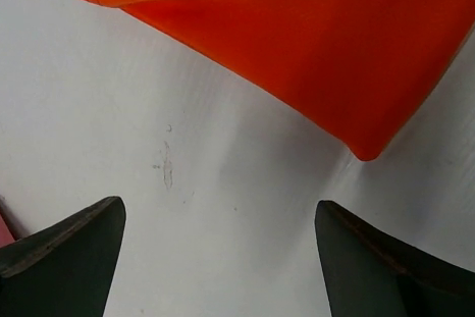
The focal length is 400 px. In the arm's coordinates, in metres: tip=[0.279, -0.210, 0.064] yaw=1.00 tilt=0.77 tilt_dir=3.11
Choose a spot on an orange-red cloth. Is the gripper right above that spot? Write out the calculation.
Orange-red cloth: pixel (342, 10)
Where the gripper would land: (268, 171)
Gap right in the image ≈ 0.033 m
Gap up in the image ≈ 0.072 m
Image right, in the arm's axes = (cos(yaw), sin(yaw)) = (cos(1.00), sin(1.00)) = (0.540, 0.841)
Image up, in the arm's axes = (-sin(yaw), cos(yaw)) = (-0.841, 0.540)
Move = gap right × image right + gap up × image up = 0.033 × (0.540, 0.841) + 0.072 × (-0.841, 0.540) = (-0.043, 0.067) m
Target = tip + move = (0.279, -0.210) + (-0.043, 0.067) = (0.236, -0.143) m
Length of the move = √((-0.043)² + 0.067²) = 0.080 m
Lined up (within 0.02 m)? 0.080 ≥ 0.02, so no
